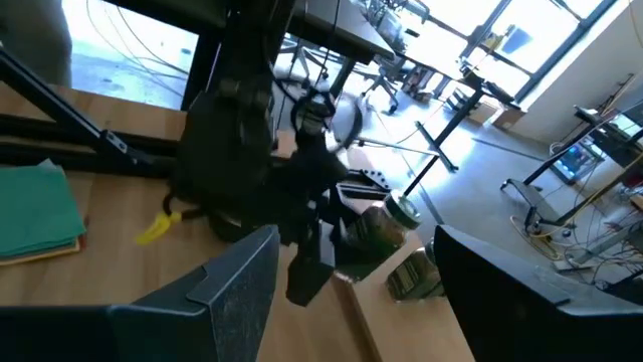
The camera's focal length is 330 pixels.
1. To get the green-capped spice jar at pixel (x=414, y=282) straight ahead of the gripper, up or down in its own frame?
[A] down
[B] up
[A]
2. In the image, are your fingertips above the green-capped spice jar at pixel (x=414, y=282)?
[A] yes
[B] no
[A]
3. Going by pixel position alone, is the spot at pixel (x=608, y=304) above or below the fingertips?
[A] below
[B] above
[A]
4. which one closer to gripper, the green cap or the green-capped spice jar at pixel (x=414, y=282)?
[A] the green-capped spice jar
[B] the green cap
[B]
